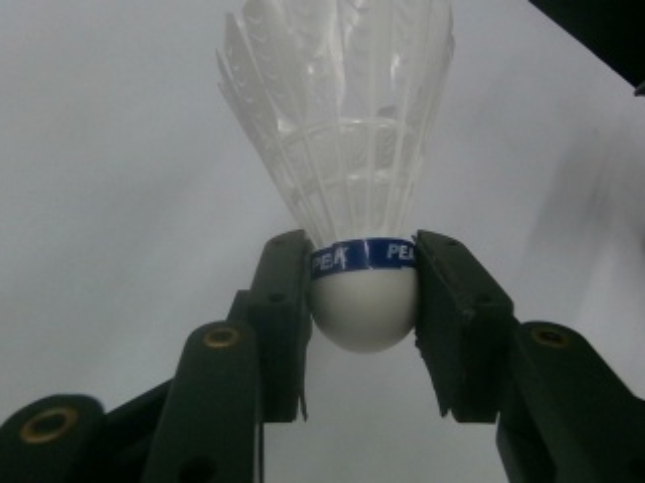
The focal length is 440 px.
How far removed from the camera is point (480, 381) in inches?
2.92

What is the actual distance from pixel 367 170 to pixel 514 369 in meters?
0.042

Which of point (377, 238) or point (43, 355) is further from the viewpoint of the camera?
point (43, 355)

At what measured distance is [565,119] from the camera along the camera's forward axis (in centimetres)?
32.0

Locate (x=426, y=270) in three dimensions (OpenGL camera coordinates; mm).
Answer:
(20, -6, -86)

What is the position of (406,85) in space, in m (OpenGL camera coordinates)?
(0.016, 0.029, -0.081)

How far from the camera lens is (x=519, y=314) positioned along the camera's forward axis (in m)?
0.239

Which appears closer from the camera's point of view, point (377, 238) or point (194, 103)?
point (377, 238)

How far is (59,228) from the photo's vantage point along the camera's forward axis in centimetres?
17.7

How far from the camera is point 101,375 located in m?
0.163

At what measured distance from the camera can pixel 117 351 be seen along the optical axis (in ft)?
0.552

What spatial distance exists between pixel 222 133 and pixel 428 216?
11.9 cm

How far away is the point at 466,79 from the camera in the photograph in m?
0.300

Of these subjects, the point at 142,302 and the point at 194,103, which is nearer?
the point at 142,302

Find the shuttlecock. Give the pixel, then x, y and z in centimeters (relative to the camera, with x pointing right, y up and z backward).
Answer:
[345,151], at (0.4, 1.7, -8.1)

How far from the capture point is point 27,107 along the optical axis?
191 mm

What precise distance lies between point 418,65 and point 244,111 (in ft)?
0.116

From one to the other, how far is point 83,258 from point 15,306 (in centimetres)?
2.9
